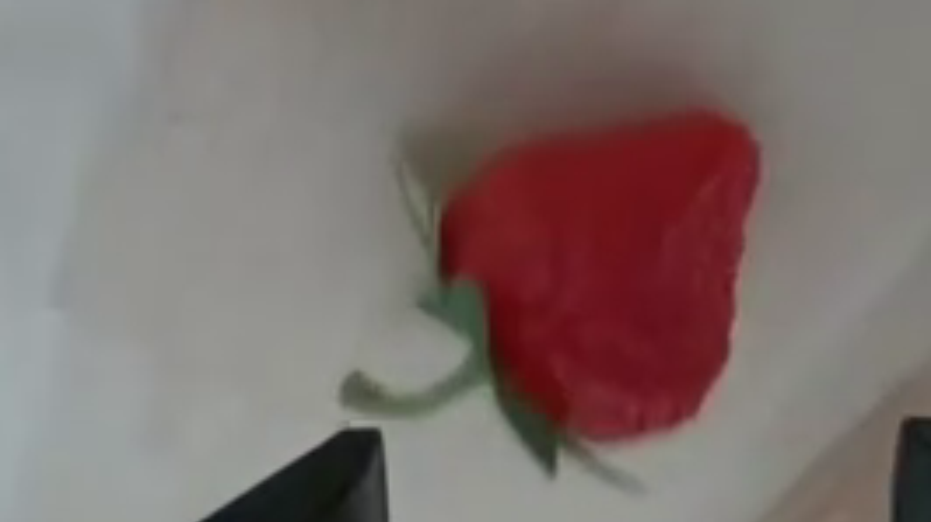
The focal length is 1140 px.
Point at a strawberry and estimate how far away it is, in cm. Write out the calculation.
Location: (593, 225)
Endpoints: (518, 428), (611, 126)
Size in pixels = √((611 − 518)² + (428 − 126)²) = 316 px
Real size ≈ 3.1 cm
Distance = focal length × real size ÷ size in pixels = 1140 × 3.1 ÷ 316 = 11.2 cm
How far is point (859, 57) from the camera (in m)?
0.115
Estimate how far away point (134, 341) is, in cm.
14.5
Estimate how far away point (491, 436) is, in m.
0.150
